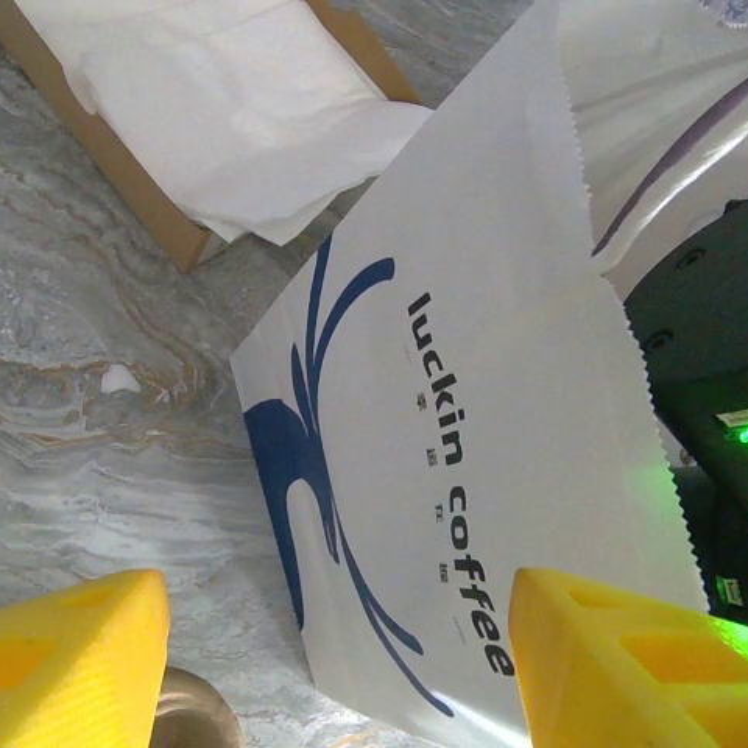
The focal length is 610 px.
Query: If I poke the cardboard box at (189,242) on its right side, will it slide toward the centre of the photo?
(a) yes
(b) no
Result: b
Query: Scanning the photo from its left edge to its right, does the centre come before or after the cardboard box at (189,242)?
(a) before
(b) after
Result: b
